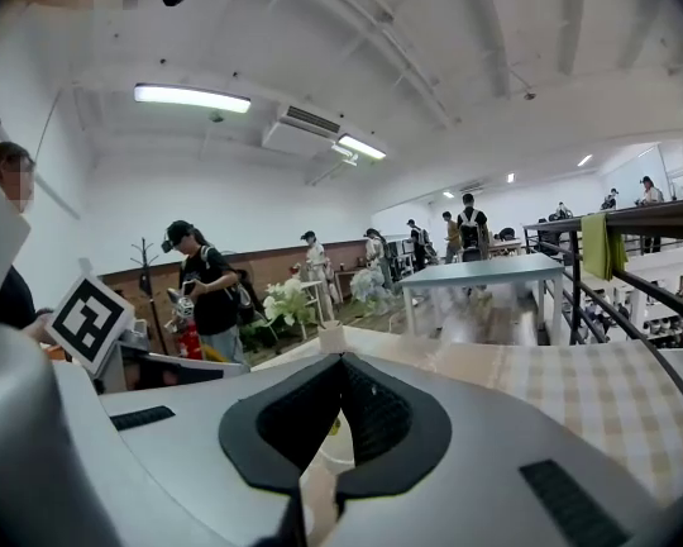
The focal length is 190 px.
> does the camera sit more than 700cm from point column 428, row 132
no
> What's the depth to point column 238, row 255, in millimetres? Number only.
2745
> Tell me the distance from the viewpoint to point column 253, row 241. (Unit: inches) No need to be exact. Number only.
115
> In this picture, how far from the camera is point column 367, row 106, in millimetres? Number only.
2426
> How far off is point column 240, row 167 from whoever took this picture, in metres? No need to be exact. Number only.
2.72
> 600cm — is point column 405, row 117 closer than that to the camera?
yes
